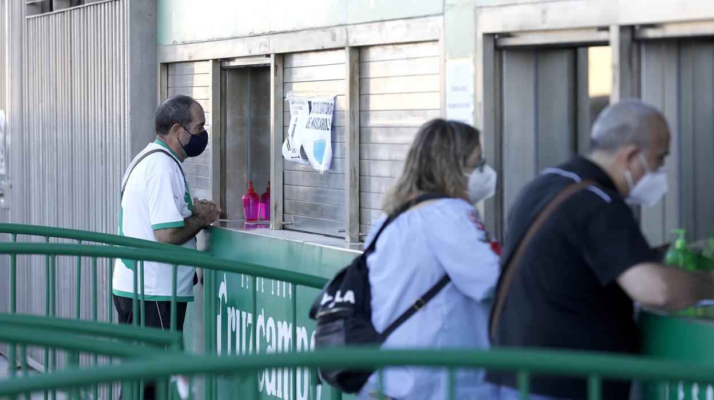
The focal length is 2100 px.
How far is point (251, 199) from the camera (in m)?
14.242
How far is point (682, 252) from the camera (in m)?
7.738
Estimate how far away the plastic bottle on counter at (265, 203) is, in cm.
1435.2
